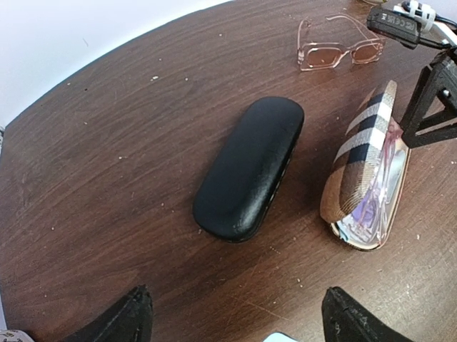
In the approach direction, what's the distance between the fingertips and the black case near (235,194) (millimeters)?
113mm
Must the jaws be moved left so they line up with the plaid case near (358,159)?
no
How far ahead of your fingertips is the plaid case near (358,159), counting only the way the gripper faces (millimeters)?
81mm
